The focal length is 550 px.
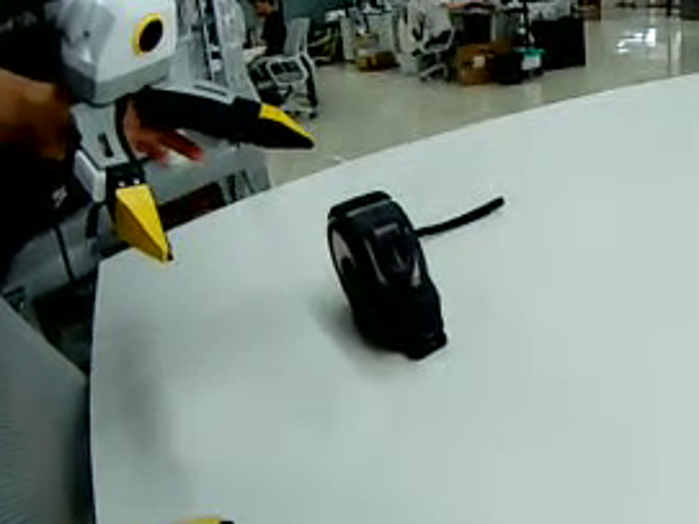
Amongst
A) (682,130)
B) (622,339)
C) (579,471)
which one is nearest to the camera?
(579,471)

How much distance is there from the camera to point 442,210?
53.1cm

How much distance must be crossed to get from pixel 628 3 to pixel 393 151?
600.8 cm

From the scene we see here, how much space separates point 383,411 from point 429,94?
4.688 metres

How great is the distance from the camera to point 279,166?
3721 millimetres

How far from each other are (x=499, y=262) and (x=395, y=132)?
3.474m

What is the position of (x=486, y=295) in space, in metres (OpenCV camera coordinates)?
(0.098, 0.024, 0.382)

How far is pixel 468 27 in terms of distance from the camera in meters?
4.957

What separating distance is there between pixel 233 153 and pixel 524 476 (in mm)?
991

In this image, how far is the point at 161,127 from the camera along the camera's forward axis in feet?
1.228

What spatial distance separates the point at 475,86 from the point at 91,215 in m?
4.222

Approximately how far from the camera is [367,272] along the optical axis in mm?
341

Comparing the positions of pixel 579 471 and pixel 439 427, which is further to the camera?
pixel 439 427

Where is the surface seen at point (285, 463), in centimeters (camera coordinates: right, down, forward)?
(-4.1, 10.8, 28.7)

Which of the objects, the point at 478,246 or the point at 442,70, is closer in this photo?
the point at 478,246

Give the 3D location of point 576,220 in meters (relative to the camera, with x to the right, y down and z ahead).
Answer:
(0.199, -0.038, 0.451)

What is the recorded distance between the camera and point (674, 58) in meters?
4.053

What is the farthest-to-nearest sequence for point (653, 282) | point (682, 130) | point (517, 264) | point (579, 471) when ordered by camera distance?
point (682, 130) > point (517, 264) > point (653, 282) > point (579, 471)

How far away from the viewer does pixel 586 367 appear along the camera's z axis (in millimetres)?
289

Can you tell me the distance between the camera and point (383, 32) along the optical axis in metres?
5.782

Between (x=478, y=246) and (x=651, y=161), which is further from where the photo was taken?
(x=651, y=161)

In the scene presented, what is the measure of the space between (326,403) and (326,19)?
21.460 ft

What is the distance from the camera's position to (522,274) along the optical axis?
395mm
